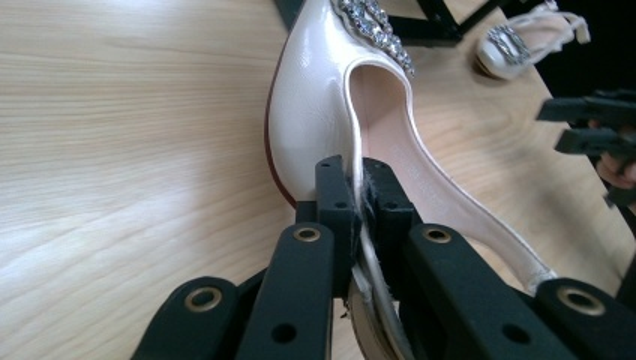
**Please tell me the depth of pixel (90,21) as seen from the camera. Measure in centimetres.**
It's 17.2 cm away.

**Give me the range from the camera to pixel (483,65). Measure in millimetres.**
Looks like 405 mm.

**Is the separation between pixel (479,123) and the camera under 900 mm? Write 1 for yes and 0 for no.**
1

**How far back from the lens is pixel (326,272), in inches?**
It's 2.4 in away.

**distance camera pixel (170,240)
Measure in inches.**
Looks like 6.0 in.

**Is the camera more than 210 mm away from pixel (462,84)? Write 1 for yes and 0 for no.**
1

